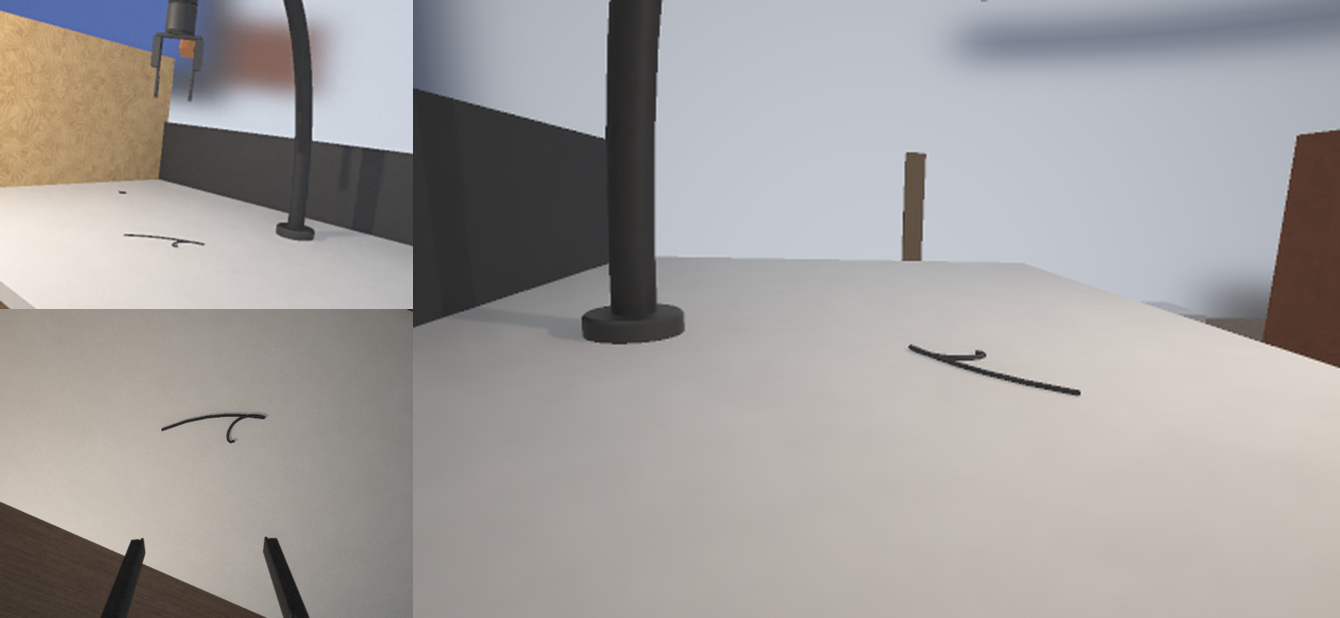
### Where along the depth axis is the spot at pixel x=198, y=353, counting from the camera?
Around 34.5cm.

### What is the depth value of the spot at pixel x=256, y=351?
Around 34.5cm.

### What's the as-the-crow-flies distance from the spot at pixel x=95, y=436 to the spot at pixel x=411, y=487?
Around 53.8cm.

